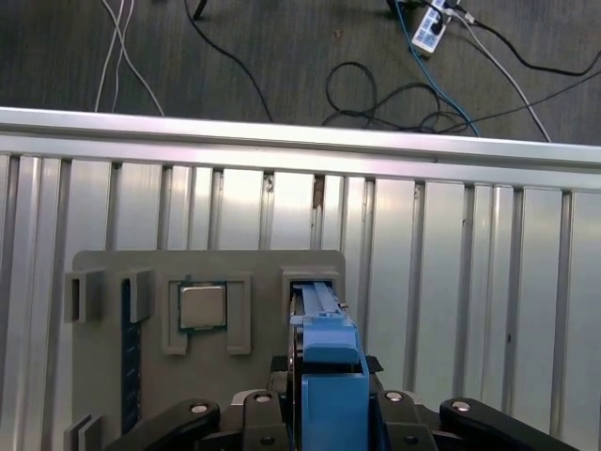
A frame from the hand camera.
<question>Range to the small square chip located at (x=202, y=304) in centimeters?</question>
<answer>27.2 cm.</answer>
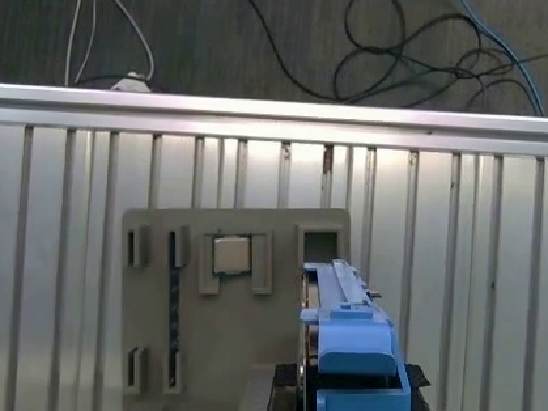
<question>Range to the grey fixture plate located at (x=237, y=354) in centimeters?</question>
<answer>47.9 cm.</answer>
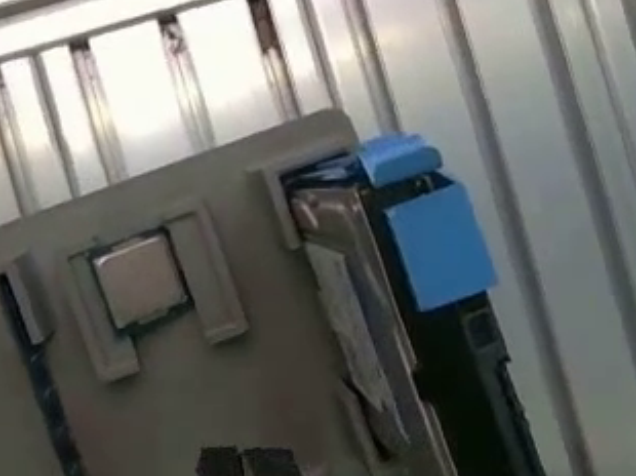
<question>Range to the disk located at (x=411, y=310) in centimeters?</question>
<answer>20.5 cm.</answer>
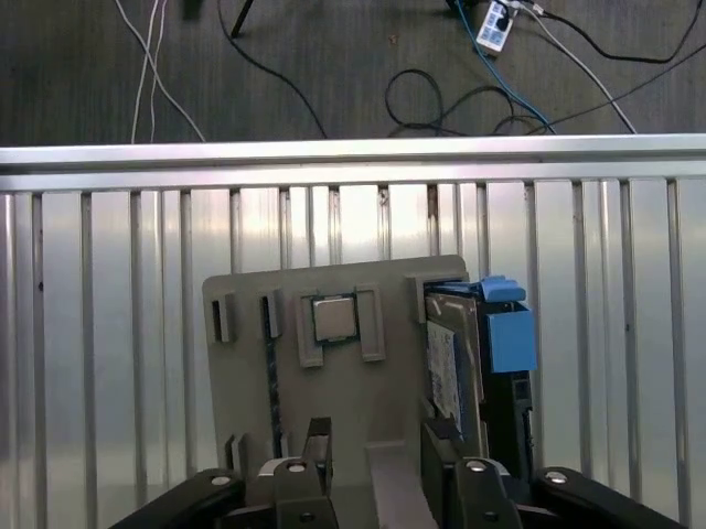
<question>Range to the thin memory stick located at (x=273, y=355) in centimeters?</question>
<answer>33.1 cm.</answer>
